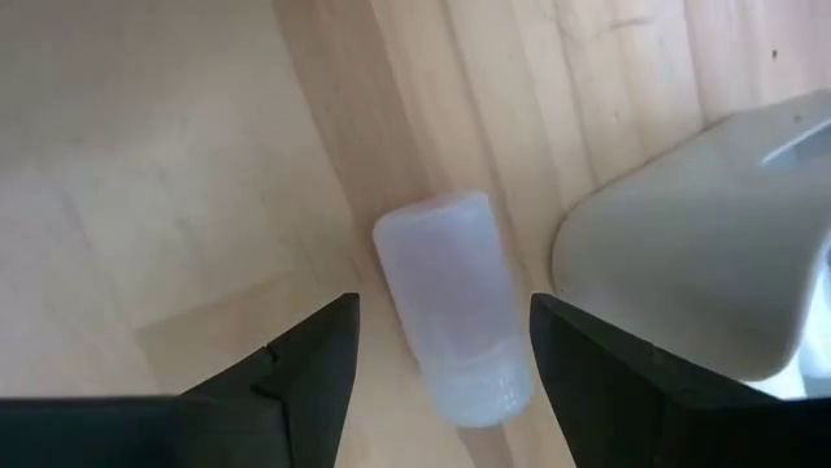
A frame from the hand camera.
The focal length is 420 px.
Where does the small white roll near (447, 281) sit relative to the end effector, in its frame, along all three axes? 0.1 cm left, 0.3 cm up and 1.0 cm forward in the gripper frame.
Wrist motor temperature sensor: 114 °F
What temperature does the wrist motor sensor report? 114 °F
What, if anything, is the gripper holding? It doesn't appear to be holding anything; its open fingers are on either side of a small whitish object.
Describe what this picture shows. Two dark gripper fingers are positioned around a small whitish, rounded cylinder-like object on a light wooden surface, with part of a larger pale object at the right.
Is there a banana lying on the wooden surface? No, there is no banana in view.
